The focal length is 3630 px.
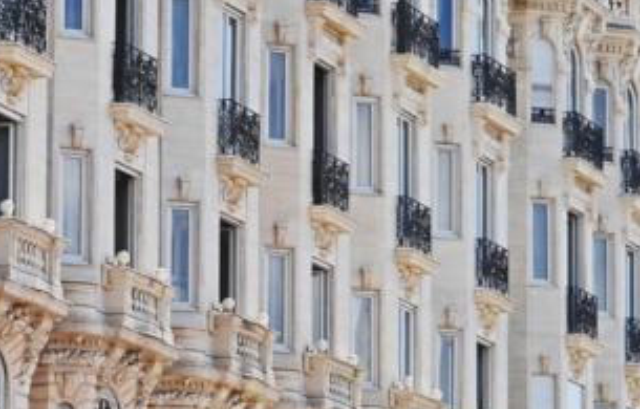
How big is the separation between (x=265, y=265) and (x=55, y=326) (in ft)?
34.5

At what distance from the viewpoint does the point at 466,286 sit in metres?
78.9

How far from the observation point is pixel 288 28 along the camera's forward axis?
7060cm

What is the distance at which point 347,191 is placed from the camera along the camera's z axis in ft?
239

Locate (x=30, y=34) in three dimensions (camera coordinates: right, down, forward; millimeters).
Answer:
(-4754, -2791, 59452)

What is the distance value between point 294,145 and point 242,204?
3.19m

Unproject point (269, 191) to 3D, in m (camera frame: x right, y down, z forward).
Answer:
(-0.97, -0.24, 69.81)

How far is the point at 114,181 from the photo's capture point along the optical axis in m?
62.6

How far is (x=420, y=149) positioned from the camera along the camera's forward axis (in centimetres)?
7672

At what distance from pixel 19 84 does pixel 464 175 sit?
21.5 m

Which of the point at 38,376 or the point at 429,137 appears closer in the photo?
the point at 38,376

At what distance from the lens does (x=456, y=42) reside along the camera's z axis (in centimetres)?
7935

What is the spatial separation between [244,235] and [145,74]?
17.5 ft

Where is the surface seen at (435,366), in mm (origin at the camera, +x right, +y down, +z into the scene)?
(2463, 3448, 77441)

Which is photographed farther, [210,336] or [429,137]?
[429,137]

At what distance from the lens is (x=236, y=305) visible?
67309mm

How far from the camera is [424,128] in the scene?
7691 centimetres

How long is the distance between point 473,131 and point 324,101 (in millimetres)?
7966

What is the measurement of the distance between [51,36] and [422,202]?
685 inches

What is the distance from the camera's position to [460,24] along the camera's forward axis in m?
79.4
